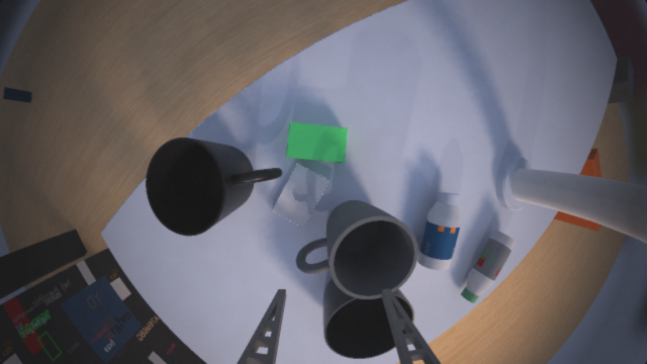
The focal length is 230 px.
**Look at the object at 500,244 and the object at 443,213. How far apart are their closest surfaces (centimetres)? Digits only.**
7

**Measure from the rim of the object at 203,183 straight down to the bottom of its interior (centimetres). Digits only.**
10

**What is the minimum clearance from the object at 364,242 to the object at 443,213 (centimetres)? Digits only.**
6

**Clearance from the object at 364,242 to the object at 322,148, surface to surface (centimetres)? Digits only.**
5

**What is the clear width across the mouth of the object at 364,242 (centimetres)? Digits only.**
7

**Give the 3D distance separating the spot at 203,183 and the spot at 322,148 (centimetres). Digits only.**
16

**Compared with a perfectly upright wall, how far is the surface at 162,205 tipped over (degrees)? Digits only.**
0

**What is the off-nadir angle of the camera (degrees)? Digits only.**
6

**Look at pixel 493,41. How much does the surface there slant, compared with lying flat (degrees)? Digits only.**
0

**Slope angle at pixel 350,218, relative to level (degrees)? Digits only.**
89

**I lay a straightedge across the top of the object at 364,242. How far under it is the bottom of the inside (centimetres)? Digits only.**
10

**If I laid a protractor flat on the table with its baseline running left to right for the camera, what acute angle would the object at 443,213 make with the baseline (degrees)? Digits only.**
82

